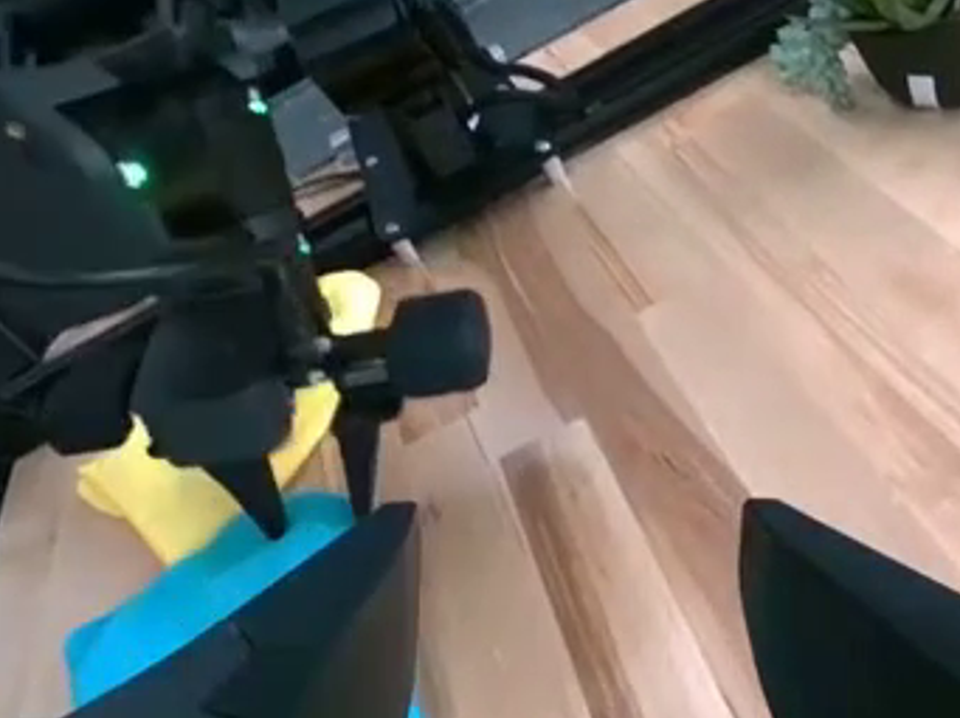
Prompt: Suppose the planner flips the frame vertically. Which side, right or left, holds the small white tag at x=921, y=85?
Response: Right

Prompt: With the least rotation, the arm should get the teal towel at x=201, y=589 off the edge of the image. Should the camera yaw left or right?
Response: Right

